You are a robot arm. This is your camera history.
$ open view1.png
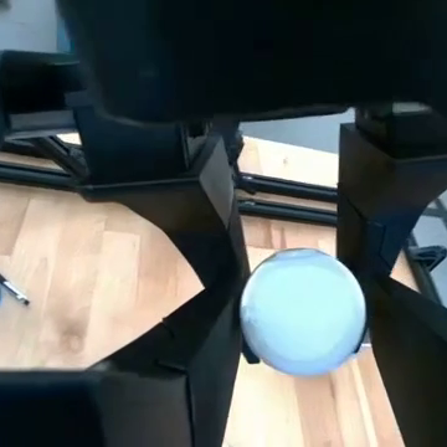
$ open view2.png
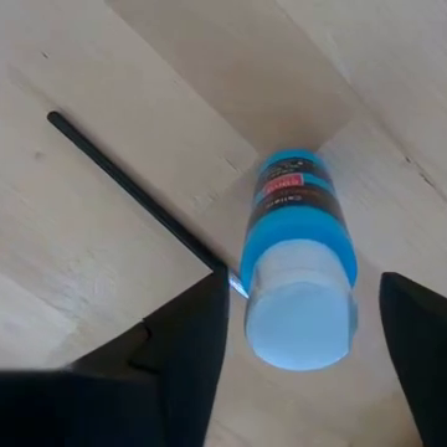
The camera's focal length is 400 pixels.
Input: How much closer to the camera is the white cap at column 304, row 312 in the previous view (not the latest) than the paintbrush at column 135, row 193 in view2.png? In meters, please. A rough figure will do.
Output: 0.10
